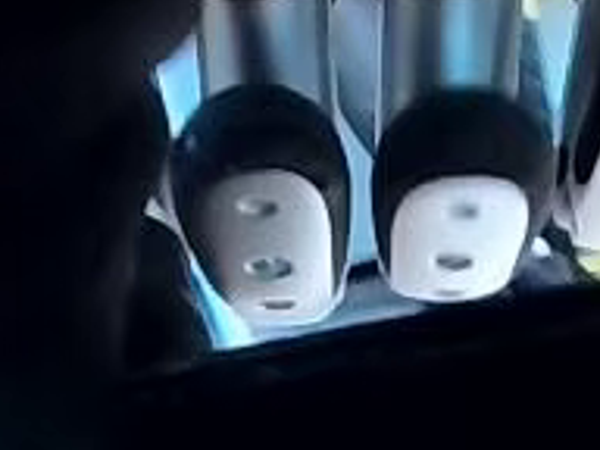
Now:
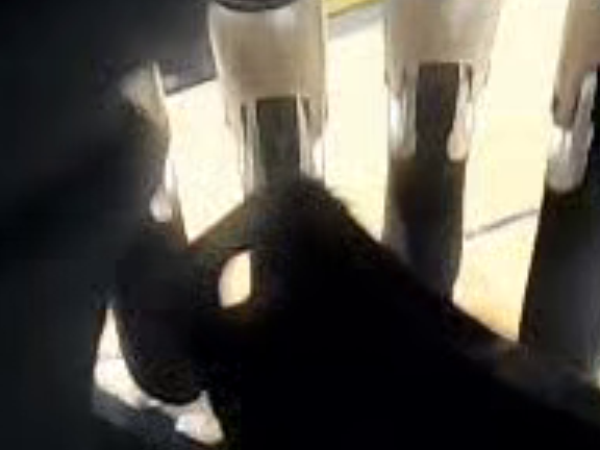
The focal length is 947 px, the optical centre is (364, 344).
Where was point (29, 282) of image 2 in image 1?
on the gripper
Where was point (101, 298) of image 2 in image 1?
on the gripper
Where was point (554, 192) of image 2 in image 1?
on the gripper
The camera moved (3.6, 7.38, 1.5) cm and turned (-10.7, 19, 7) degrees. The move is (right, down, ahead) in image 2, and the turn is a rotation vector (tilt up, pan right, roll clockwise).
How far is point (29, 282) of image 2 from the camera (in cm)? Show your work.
Match in image 1: it moves with the camera, so can't triangulate
Estimated depth ~ 6.0 cm
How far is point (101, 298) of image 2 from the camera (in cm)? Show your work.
Match in image 1: it moves with the camera, so can't triangulate
Estimated depth ~ 6.5 cm
